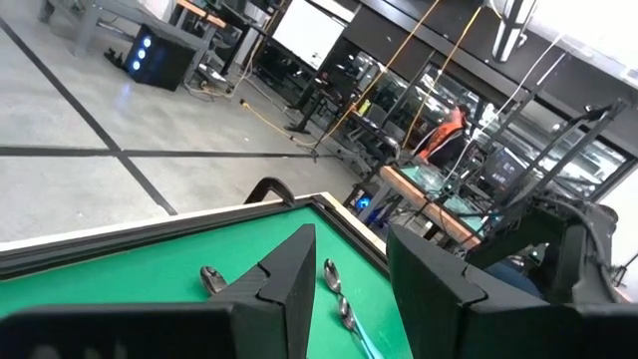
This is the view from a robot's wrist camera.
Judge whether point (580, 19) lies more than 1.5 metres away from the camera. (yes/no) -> yes
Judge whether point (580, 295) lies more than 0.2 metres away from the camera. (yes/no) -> yes
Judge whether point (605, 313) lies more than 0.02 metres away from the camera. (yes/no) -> yes
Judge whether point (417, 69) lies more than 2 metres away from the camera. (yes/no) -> yes
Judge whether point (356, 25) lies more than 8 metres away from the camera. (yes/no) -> no
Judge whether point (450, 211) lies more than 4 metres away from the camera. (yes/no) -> no
